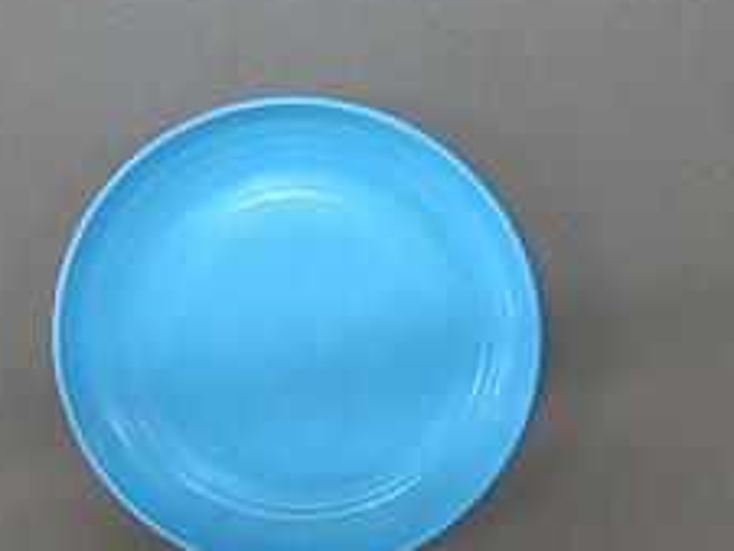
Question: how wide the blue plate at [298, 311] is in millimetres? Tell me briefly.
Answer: Something like 196 mm.

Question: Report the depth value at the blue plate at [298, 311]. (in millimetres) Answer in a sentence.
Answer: I'd estimate 530 mm.

